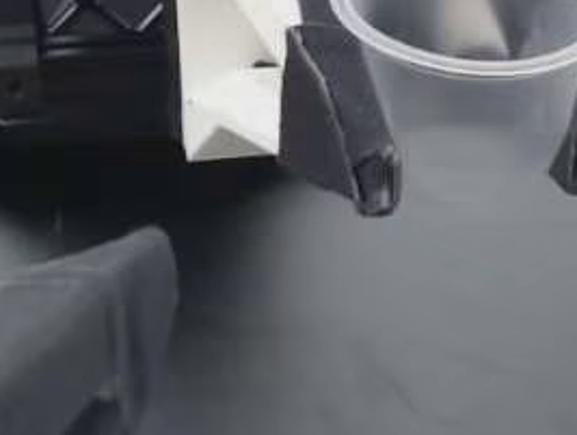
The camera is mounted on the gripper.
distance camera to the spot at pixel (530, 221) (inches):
19.2
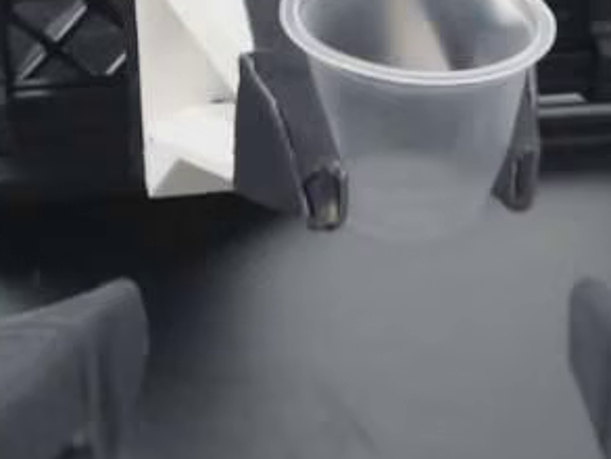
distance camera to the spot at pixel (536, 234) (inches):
20.3
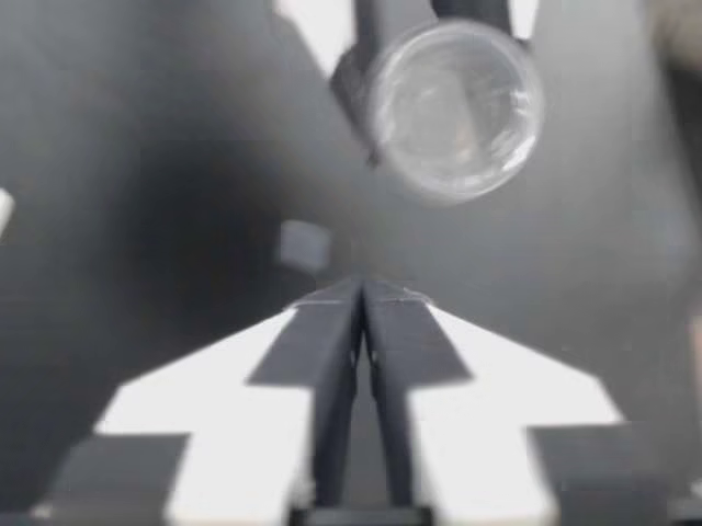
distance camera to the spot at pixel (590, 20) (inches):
17.8
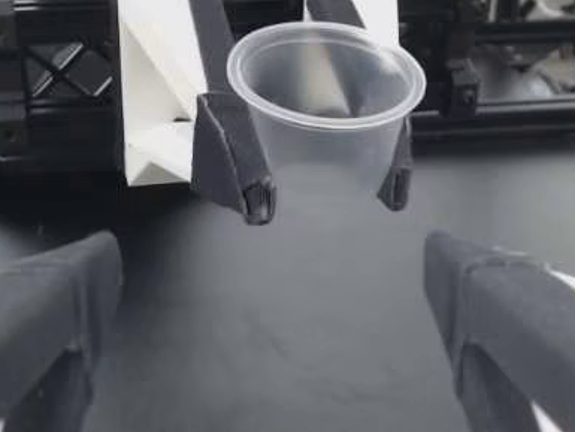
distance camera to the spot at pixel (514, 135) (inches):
22.9
